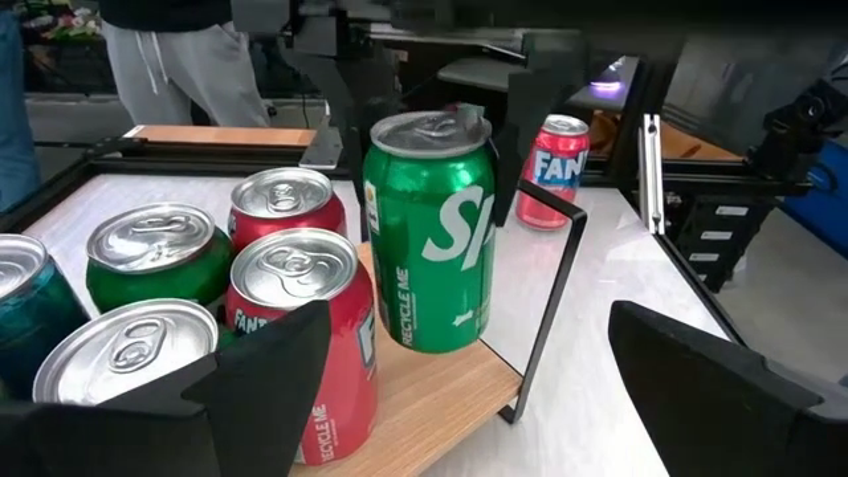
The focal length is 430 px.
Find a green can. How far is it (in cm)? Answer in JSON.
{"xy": [429, 228], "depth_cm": 19.1}
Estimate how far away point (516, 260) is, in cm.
46.0
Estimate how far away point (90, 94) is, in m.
3.047
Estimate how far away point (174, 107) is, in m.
1.330
